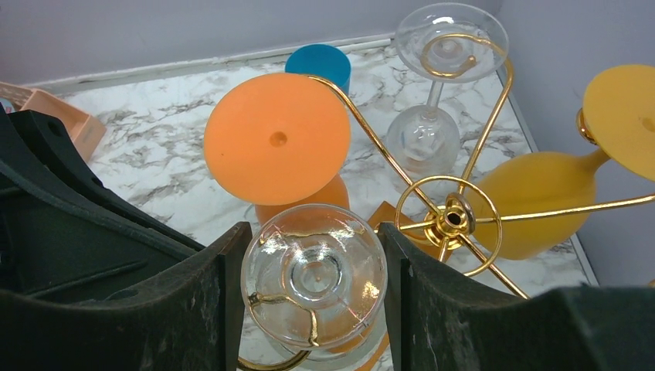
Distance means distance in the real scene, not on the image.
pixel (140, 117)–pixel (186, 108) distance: 8.5 centimetres
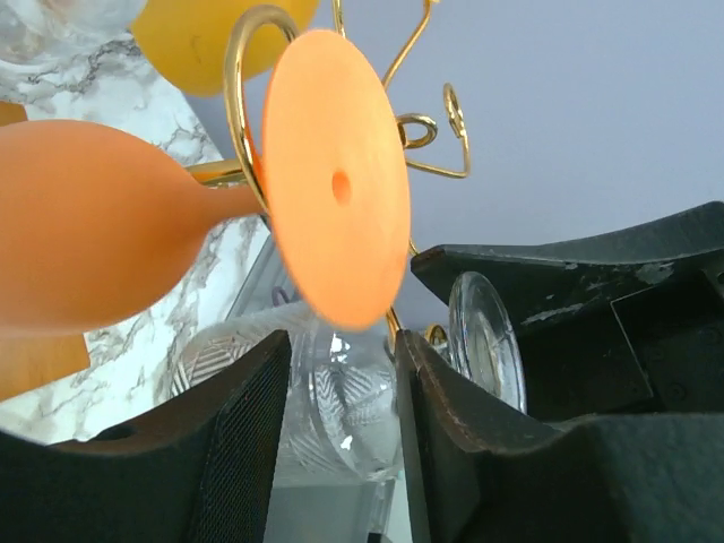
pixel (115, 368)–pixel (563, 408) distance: 40.2 centimetres
